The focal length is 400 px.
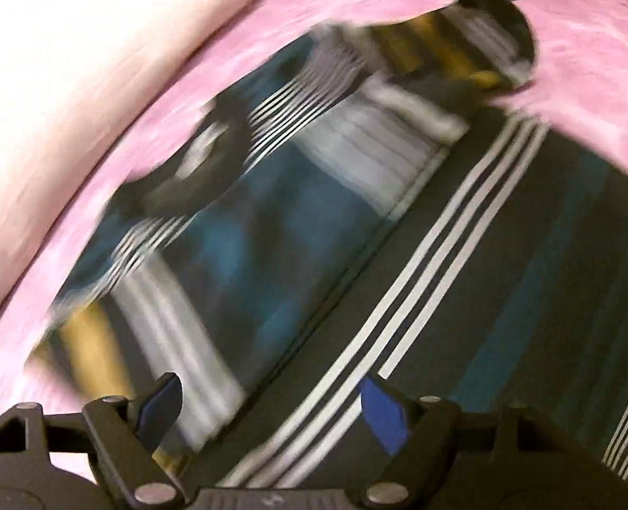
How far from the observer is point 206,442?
0.783 feet

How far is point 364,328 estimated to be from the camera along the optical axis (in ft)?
0.840

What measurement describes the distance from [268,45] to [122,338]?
0.377 m

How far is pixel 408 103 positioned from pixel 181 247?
0.781 feet

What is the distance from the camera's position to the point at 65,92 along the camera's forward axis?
36.3 centimetres

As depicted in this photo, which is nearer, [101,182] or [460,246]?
[460,246]

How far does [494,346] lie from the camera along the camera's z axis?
0.233 metres

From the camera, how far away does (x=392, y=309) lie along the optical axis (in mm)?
259

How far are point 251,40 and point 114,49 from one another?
0.568 ft

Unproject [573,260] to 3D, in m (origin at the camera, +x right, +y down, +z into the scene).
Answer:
(0.191, -0.001, 0.245)

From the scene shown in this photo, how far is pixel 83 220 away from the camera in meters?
0.368

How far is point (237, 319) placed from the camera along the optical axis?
27.5cm

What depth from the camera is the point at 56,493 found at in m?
0.048

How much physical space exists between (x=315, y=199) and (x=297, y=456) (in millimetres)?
188

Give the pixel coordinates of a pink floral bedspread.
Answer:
(598, 68)

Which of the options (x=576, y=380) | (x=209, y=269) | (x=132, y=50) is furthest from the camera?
(x=132, y=50)

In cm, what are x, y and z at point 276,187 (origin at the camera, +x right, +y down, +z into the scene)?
(-3.0, -5.6, 32.0)

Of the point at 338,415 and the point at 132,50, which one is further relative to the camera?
the point at 132,50
